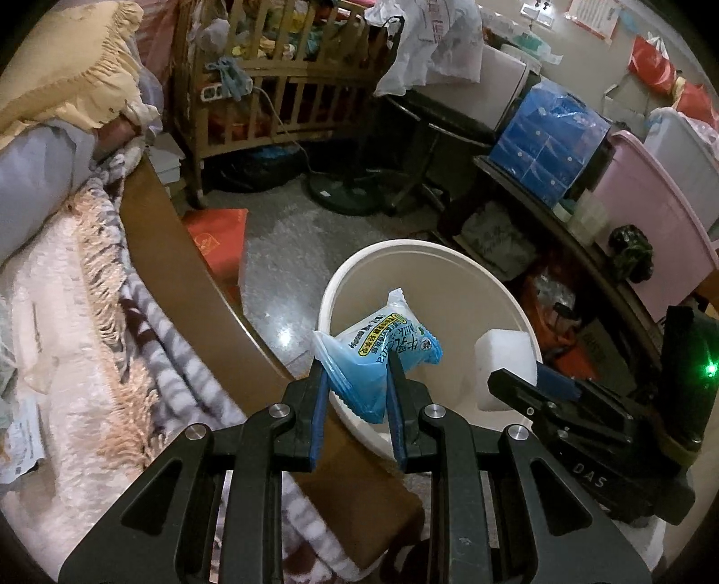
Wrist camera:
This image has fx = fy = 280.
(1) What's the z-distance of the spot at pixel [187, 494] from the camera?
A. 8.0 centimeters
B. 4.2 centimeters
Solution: B.
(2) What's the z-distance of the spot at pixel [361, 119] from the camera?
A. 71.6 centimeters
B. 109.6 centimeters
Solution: B.
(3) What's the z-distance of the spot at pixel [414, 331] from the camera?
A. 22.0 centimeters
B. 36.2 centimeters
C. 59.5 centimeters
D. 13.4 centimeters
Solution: D.
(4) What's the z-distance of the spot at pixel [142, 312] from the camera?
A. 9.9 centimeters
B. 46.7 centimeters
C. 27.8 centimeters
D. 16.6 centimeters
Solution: D.
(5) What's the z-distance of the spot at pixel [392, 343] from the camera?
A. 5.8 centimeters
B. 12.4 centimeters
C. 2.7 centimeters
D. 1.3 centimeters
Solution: B.
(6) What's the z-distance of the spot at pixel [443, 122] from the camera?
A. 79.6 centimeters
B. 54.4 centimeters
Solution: A.
